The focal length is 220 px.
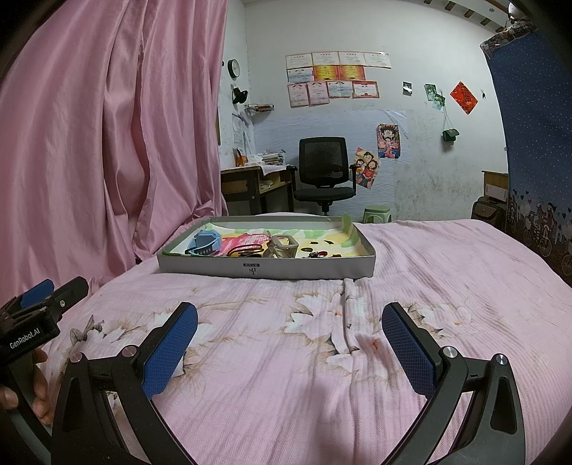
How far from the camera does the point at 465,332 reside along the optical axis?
0.517 feet

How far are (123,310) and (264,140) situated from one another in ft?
7.416

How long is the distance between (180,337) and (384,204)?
2.333m

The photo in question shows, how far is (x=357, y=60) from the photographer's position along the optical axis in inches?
65.80

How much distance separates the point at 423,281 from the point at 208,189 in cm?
105.8

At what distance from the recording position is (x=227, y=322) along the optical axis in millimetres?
200

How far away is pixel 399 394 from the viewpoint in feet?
0.382

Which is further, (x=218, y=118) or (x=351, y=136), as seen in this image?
(x=351, y=136)

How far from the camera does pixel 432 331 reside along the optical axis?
0.175 metres

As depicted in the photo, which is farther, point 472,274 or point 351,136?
point 351,136

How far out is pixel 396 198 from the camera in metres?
2.075

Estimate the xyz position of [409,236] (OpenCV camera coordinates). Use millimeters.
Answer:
(300, -11, 481)

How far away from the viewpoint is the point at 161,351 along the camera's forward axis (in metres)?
0.069

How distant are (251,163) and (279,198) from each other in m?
0.609

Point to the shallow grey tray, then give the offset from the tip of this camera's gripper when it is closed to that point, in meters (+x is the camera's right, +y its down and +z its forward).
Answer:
[315, 268], offset (0.037, 0.001, 0.175)

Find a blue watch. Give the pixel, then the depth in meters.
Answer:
[206, 243], 0.393 meters

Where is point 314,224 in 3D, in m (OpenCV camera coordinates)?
(0.064, -0.042, 0.536)

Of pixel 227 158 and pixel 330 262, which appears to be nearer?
pixel 330 262

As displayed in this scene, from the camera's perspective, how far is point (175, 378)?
0.125 m

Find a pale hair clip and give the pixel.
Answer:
[284, 245]
